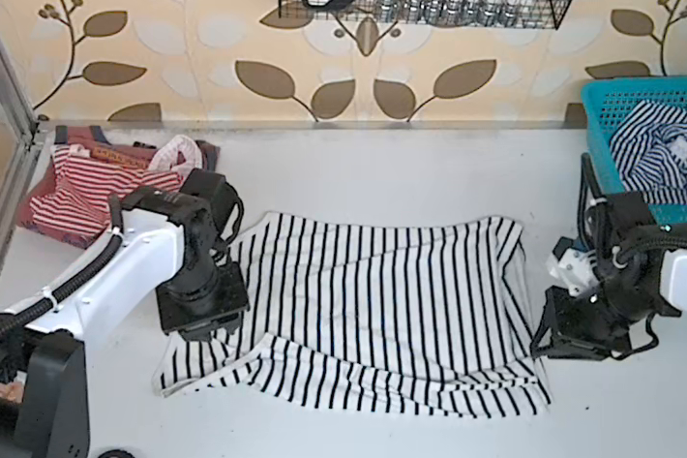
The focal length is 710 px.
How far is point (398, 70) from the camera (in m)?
1.174
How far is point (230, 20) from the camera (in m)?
1.102
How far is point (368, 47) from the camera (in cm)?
114.4
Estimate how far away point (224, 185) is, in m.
0.781
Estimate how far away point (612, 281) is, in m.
0.757
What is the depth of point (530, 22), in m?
0.904
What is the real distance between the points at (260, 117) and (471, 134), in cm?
36.7
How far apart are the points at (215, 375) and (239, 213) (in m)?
0.249
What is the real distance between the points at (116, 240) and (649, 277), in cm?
48.3
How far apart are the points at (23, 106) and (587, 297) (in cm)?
95.7
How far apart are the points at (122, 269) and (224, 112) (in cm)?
71.5
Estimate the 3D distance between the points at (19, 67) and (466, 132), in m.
0.756
